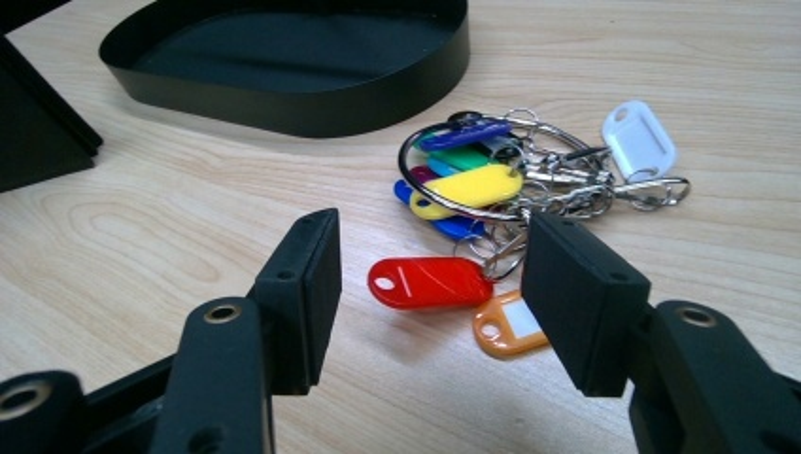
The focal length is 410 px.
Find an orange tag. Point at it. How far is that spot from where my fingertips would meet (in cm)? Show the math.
Where the fingertips would meet: pixel (432, 250), depth: about 11.2 cm
Orange tag: pixel (507, 328), depth: about 14.0 cm
Ahead = object depth - fingertip depth = 14.0 - 11.2 = 2.8 cm
Right of the fingertips: about 2.8 cm
Down from the fingertips: about 2.8 cm
Straight-line distance = sqrt(ahead^2 + right^2 + down^2) = sqrt(2.8^2 + 2.8^2 + 2.8^2) = 4.8 cm
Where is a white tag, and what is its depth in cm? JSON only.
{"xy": [637, 140], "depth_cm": 17.7}
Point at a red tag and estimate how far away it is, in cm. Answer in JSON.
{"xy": [429, 282], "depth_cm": 14.3}
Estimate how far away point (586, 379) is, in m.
0.077
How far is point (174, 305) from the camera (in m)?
0.175
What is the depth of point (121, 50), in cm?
33.4
